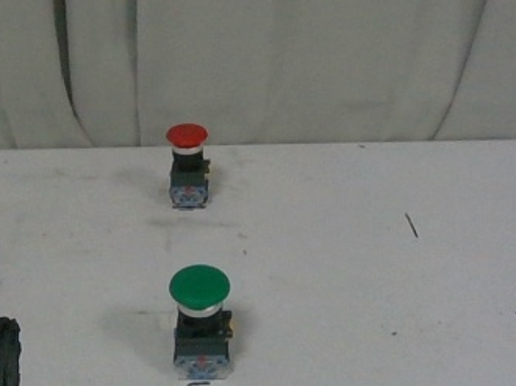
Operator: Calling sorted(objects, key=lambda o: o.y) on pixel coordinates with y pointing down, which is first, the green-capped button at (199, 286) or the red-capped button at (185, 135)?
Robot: the red-capped button
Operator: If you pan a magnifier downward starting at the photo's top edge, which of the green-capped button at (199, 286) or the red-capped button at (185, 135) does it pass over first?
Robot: the red-capped button
